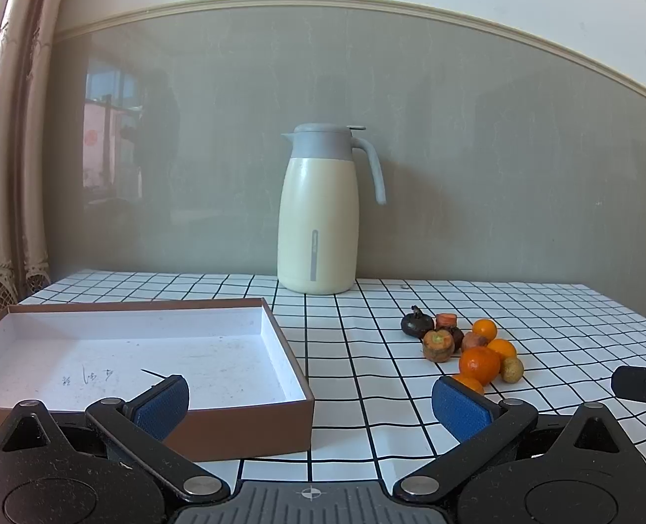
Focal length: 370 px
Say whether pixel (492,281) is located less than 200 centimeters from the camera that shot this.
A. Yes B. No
A
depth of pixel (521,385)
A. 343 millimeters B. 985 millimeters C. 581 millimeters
A
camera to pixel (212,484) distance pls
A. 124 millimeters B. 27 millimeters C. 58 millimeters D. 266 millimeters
C
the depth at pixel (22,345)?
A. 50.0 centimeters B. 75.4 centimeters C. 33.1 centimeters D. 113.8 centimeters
C
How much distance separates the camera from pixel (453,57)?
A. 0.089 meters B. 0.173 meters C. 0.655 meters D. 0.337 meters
C
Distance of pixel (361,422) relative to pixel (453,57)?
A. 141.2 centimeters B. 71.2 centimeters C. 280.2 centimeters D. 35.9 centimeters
B
